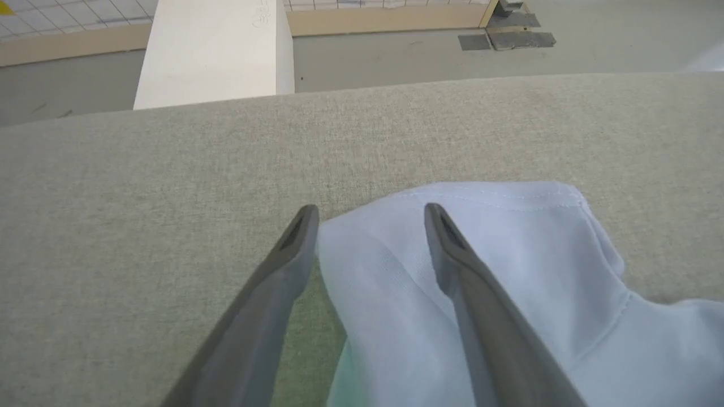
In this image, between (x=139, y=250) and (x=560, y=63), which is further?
(x=560, y=63)

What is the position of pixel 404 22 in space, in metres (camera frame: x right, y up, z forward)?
(0.106, 0.407, 0.654)

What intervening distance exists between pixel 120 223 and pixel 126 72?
697 millimetres

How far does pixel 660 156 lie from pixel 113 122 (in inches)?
13.61

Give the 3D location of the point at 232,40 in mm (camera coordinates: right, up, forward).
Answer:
(-219, 264, 471)

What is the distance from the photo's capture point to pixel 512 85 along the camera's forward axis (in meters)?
0.191

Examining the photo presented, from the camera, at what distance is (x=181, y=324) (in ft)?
0.401

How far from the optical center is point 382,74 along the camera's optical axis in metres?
0.645

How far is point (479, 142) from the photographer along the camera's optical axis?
16.4cm

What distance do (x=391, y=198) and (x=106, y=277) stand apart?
14.5cm

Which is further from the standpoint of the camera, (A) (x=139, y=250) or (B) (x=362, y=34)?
(B) (x=362, y=34)

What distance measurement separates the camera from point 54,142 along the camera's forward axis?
0.167 m

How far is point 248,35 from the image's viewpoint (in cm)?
47.4

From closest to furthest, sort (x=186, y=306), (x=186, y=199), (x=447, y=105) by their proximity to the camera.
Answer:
(x=186, y=306) < (x=186, y=199) < (x=447, y=105)

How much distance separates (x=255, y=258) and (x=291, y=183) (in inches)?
1.69

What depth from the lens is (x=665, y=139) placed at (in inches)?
6.60

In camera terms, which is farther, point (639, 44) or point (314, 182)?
point (639, 44)

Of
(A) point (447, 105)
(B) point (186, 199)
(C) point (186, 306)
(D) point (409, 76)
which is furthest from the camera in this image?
(D) point (409, 76)

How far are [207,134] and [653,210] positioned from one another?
0.261 meters

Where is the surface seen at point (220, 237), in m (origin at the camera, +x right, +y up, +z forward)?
(-0.070, -0.022, 0.138)

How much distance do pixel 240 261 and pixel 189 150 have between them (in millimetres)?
78

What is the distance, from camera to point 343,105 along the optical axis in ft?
0.585

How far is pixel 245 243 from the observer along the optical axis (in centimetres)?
13.7
